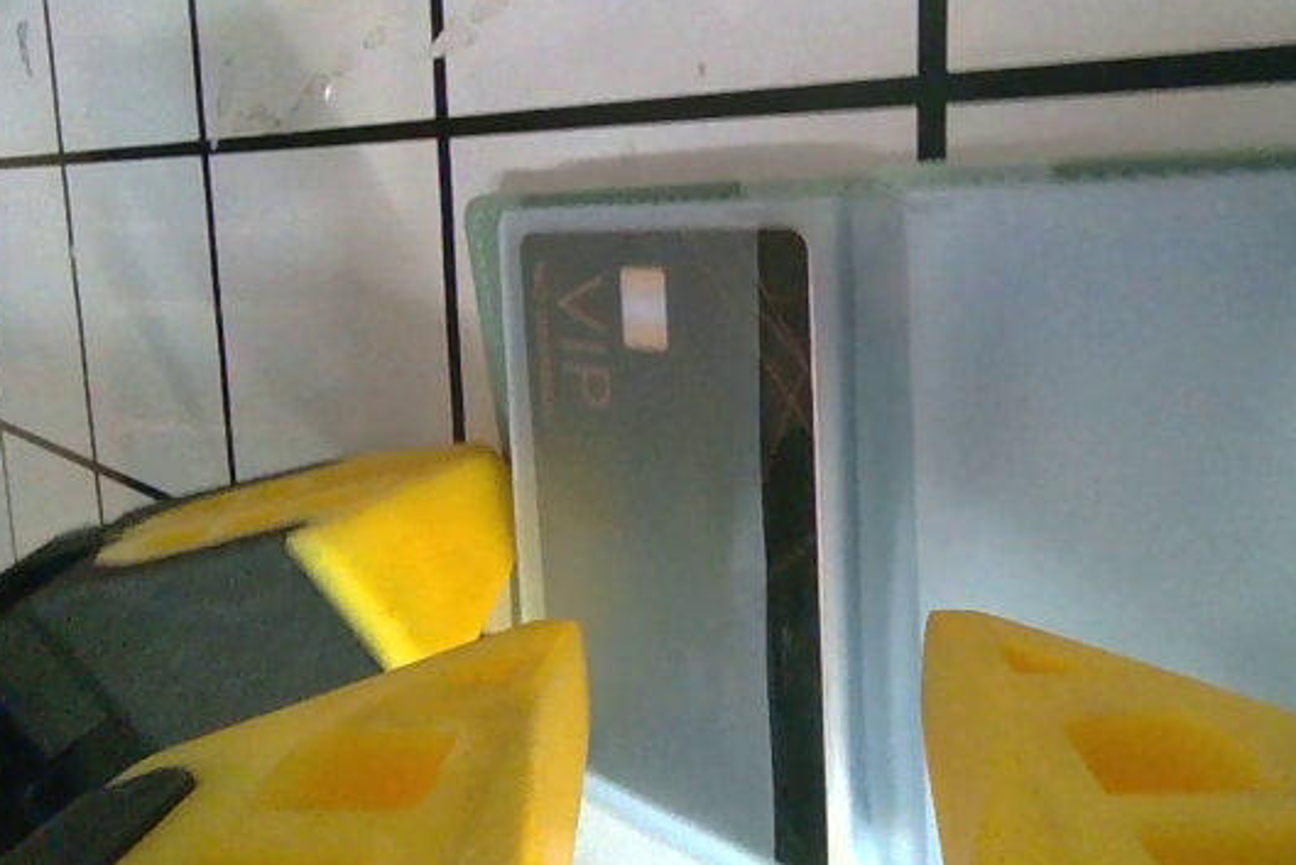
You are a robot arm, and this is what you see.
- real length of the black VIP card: 8.4 centimetres
